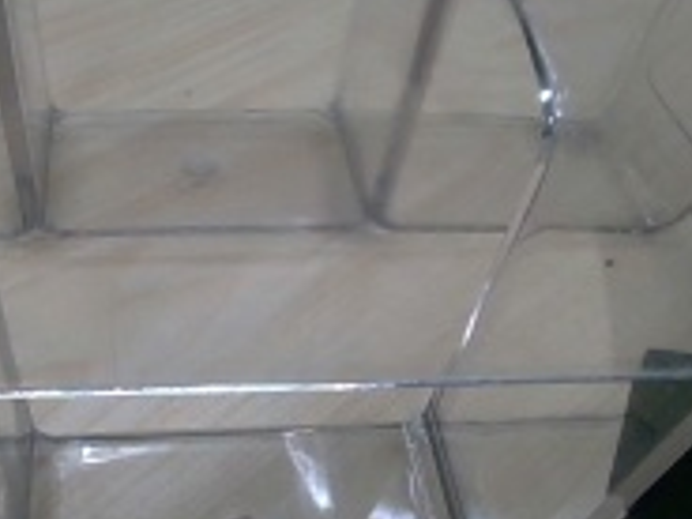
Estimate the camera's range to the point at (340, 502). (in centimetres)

It's 15.5 centimetres away.

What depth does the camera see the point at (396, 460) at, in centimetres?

Roughly 16.4 centimetres from the viewpoint.

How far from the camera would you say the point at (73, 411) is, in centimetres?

It's roughly 15.8 centimetres from the lens.

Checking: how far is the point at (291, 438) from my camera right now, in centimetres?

About 16.2 centimetres.

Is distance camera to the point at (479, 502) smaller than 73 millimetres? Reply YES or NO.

NO

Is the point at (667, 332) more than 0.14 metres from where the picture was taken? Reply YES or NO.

NO

